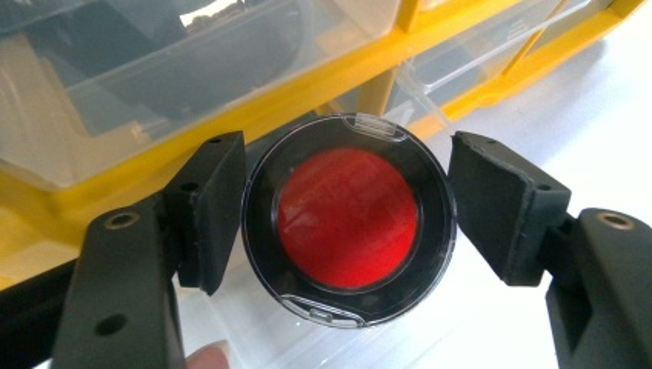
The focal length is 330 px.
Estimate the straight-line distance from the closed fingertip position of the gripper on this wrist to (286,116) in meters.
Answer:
0.025

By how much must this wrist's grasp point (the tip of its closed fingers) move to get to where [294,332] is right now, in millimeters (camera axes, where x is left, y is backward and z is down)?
(23, -80, 88)

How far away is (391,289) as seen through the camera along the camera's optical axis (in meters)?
0.082

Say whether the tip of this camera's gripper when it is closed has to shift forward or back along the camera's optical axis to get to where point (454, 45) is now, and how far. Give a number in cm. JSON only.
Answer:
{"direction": "forward", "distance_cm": 2.8}

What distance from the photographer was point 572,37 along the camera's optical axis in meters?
0.250

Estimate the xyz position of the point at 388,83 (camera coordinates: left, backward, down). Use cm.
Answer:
(-2.5, -13.6, -4.1)

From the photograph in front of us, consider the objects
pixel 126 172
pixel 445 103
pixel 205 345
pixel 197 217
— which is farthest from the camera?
pixel 445 103

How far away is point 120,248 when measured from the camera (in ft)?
0.200

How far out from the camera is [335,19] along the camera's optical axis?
10.7cm

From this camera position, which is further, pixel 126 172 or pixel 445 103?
pixel 445 103

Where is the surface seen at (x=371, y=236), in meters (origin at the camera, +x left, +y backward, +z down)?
(-0.011, -0.085, 0.013)

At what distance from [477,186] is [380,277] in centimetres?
3.7

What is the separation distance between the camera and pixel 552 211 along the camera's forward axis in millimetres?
72

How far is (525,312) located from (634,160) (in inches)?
5.88

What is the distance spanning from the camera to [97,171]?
0.089 m

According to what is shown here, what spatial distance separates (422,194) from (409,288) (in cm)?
2.4

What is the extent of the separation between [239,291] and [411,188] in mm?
143

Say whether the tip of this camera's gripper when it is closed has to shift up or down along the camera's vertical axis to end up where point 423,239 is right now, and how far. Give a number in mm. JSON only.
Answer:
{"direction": "down", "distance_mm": 18}

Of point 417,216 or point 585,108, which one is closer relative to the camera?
point 417,216

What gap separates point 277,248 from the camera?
0.272ft

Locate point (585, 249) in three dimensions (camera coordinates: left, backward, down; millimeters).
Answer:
(-49, -63, 12)

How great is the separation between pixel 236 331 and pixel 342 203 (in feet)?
0.452

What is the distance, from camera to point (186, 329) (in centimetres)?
18.5

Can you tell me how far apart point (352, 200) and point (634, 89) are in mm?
314

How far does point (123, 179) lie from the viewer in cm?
9.1

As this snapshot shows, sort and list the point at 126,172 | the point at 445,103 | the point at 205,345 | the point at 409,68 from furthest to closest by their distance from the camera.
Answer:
1. the point at 445,103
2. the point at 205,345
3. the point at 409,68
4. the point at 126,172

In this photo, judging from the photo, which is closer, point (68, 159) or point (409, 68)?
point (68, 159)
